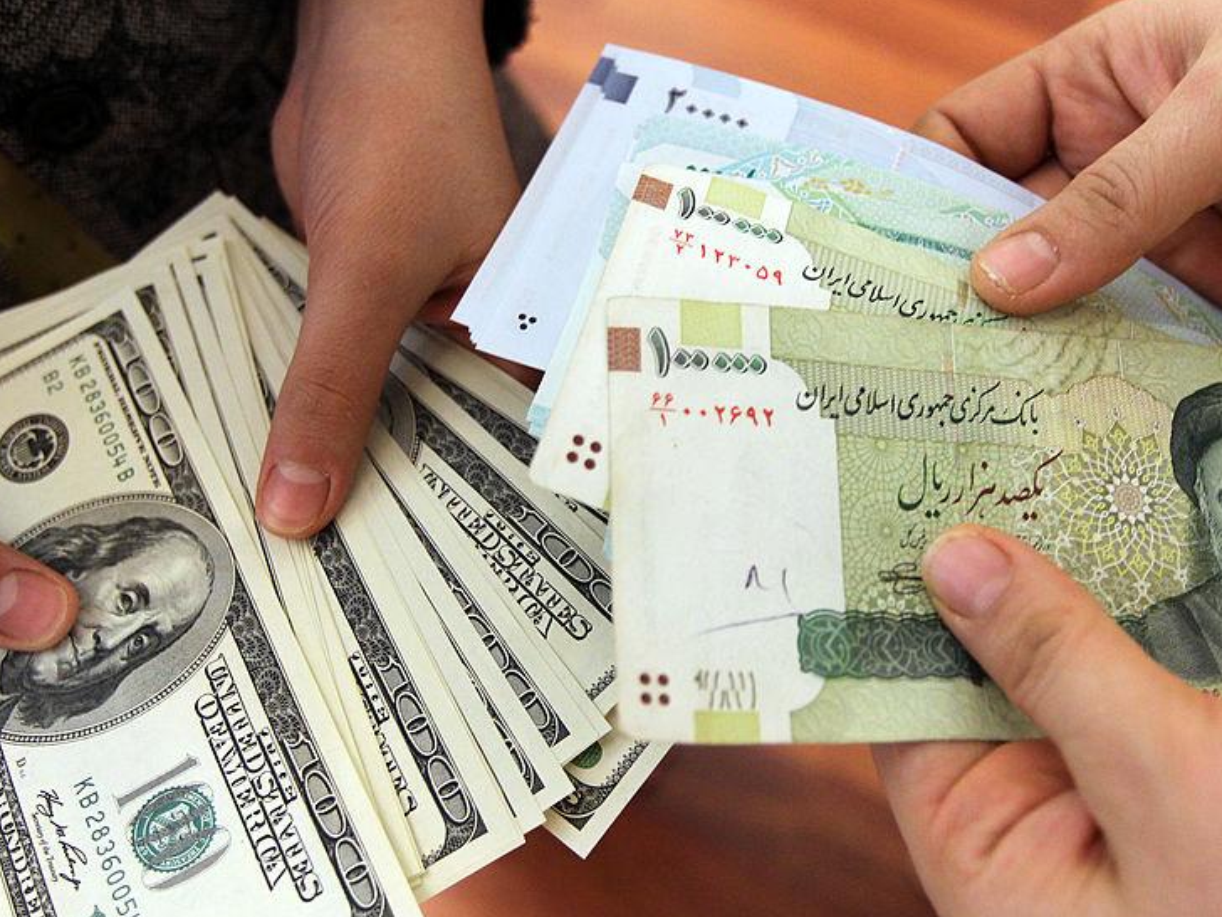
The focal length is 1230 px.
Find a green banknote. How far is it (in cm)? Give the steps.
Pixel: (759, 269)
Edges: (579, 331), (1105, 296)
Apparent span = sqrt((1105 - 579)^2 + (331 - 296)^2) = 527 px
Physical span: about 9.7 cm
Depth = focal length * physical span / apparent span = 1230 * 9.7 / 527 = 22.6 cm
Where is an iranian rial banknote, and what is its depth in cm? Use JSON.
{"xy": [695, 101], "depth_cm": 26.4}
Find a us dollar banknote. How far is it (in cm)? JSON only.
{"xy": [140, 707], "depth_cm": 24.1}
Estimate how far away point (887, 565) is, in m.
0.206
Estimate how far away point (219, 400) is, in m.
0.268
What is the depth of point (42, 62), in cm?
25.1
